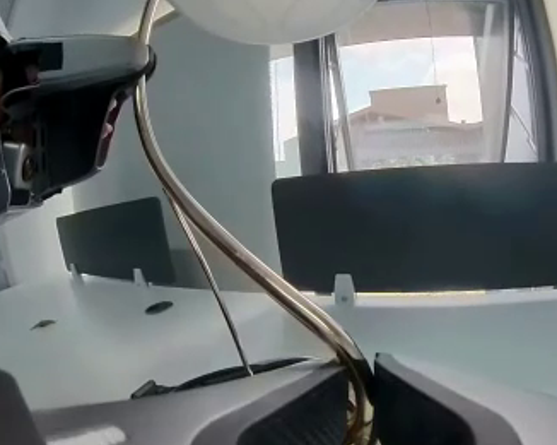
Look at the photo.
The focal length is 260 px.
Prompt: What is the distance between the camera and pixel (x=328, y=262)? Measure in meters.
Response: 0.486 m

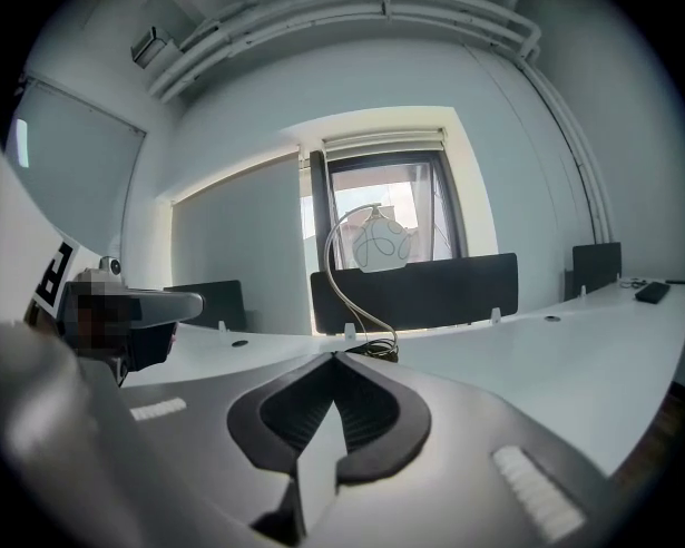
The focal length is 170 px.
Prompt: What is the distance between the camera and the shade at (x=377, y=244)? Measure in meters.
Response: 0.319 m

